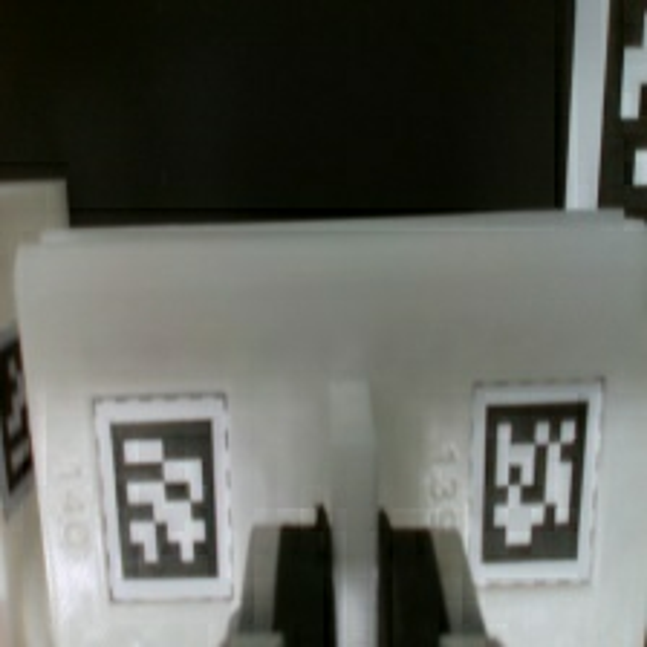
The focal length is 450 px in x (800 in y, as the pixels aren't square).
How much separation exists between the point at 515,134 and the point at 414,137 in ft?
0.108

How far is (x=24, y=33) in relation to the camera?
13.6 cm

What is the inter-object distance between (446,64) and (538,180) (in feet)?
0.125

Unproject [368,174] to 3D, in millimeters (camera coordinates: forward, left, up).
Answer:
(147, -13, 26)

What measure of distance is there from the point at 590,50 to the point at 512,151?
3.0 cm

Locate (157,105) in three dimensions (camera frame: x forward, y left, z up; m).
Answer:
(0.141, 0.052, 0.037)

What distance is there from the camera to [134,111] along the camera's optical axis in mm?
140

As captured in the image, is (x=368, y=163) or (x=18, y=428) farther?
(x=368, y=163)

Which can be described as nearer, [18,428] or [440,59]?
[18,428]

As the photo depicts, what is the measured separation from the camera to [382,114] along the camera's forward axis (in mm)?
145

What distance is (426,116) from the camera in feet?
0.480

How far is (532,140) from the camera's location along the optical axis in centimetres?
14.9

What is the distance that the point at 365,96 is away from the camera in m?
0.144

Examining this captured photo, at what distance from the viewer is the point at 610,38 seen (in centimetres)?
14.7

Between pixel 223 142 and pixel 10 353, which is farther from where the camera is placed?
pixel 223 142

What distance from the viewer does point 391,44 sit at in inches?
5.63

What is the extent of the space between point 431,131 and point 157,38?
0.086 meters

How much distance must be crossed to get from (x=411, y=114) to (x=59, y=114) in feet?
0.357

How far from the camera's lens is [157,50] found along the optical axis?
5.47 inches

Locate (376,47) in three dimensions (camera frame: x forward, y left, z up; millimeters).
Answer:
(143, -15, 48)

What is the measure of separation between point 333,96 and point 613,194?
0.313ft
